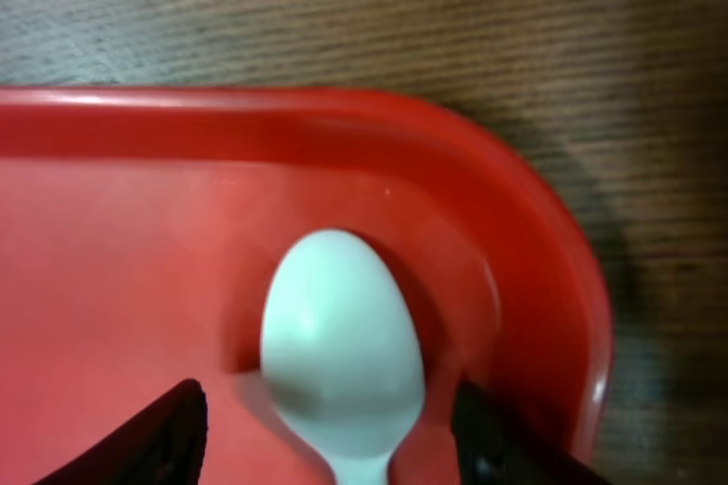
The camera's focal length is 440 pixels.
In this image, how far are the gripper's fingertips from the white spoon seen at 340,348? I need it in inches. I estimate 0.6 inches.
